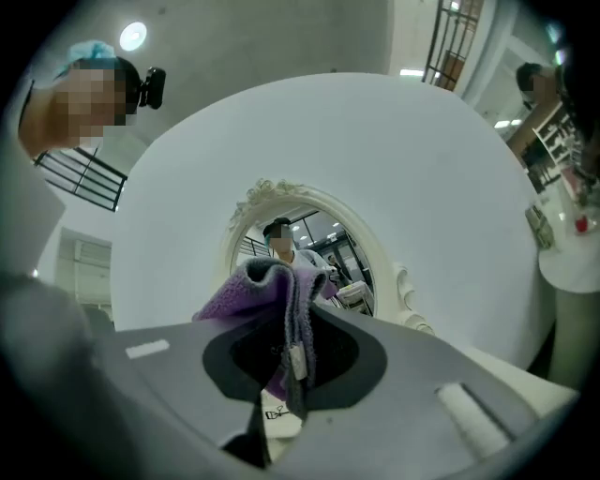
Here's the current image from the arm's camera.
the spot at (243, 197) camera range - 481 mm
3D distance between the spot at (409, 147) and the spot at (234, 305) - 721 mm
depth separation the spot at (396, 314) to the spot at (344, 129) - 200 mm
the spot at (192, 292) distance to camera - 469 mm
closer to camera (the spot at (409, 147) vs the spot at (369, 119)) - the spot at (409, 147)
